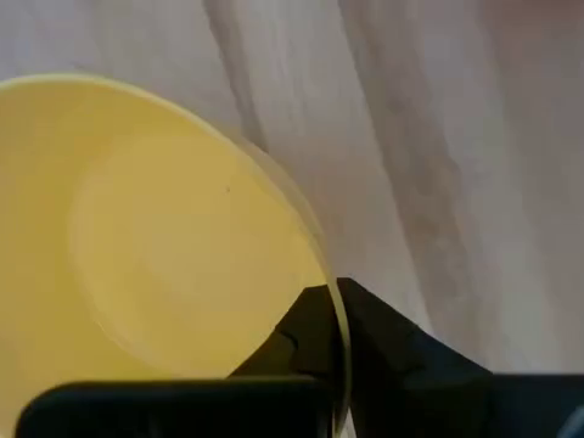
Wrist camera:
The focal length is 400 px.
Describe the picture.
A plain yellow bowl is seen up close on a pale, wood-like surface, with black gripper parts at the bottom.
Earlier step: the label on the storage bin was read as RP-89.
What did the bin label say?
The bin label said RP-89.
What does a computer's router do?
A router passes data between networks, such as a home network and the internet.
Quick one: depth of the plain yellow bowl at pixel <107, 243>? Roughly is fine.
0.13 m
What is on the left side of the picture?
It is a plain yellow bowl.
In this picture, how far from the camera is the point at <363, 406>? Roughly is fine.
0.08 m
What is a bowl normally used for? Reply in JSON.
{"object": "bowl", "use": "holding food"}
